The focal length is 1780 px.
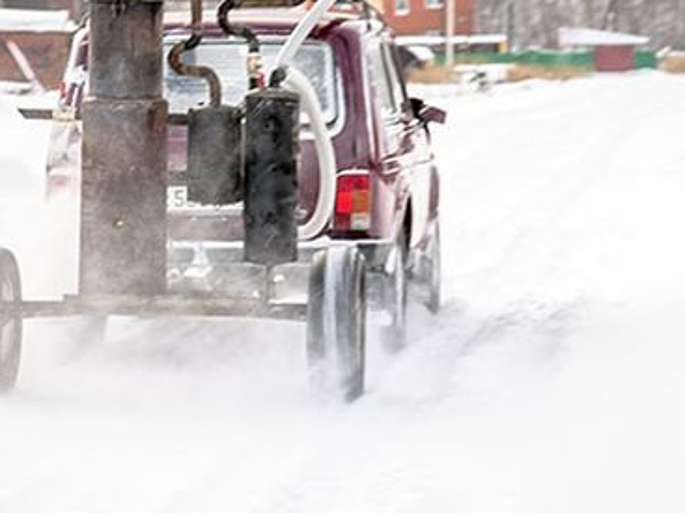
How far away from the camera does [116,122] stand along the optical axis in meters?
7.68

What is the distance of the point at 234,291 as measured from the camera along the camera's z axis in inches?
341

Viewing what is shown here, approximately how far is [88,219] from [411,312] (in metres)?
3.42

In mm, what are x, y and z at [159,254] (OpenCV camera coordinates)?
(-806, -8, 7852)

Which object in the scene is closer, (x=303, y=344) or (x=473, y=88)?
(x=303, y=344)

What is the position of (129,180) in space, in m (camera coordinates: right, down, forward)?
(-0.93, -0.33, 7.75)

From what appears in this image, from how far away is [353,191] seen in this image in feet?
28.3

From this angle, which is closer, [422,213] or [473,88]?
[422,213]

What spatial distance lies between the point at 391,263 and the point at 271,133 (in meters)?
1.52

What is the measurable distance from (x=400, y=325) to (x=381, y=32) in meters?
1.77

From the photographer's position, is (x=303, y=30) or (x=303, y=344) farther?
(x=303, y=344)

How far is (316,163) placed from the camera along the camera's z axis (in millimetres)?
8551

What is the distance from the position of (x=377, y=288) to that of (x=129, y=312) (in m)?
1.62

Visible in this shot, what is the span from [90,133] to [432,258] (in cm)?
361

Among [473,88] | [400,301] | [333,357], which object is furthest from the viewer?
[473,88]

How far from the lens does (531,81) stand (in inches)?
2937

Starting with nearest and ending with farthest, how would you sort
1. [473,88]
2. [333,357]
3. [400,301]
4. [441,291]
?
[333,357] → [400,301] → [441,291] → [473,88]

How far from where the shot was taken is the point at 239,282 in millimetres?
8602

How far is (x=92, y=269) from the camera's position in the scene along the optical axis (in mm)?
7836

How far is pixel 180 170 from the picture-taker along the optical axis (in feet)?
27.2

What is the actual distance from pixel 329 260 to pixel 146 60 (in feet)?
3.86

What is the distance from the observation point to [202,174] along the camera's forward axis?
25.7 feet

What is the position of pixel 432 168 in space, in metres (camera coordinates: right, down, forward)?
(0.57, -0.56, 11.35)
